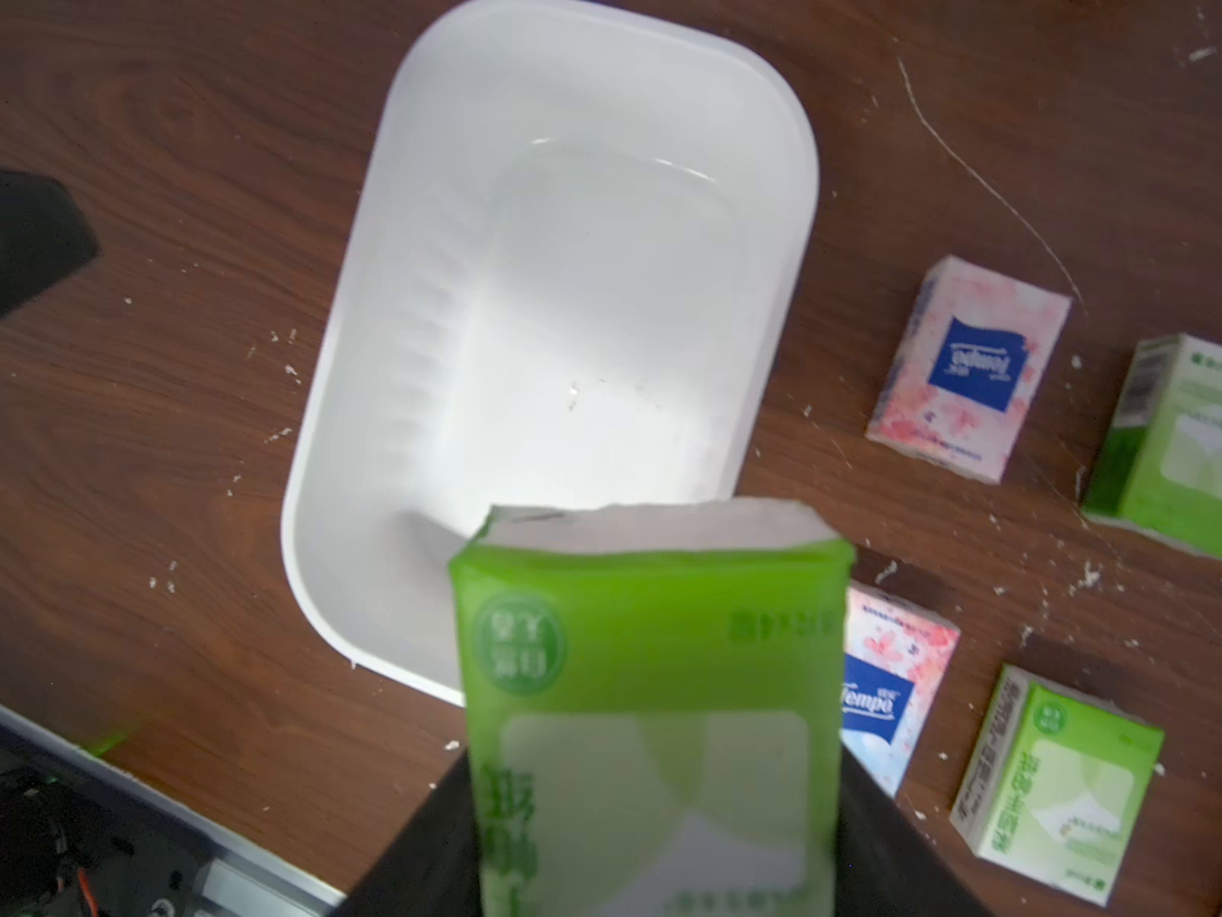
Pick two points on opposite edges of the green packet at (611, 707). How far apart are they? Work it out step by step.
Physical size: about 5.3 cm
Endpoints: (467, 707), (841, 707)
Size in the image = 841 - 467 = 374 px
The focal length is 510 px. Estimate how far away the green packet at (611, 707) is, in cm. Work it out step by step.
Depth = focal length * physical size / size in the image = 510 * 5.3 / 374 = 7.2 cm
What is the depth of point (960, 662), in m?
0.243
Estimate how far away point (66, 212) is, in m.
0.112
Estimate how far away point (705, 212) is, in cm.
24.7
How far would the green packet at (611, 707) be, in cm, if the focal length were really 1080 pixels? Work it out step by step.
Depth = focal length * physical size / size in the image = 1080 * 5.3 / 374 = 15.3 cm
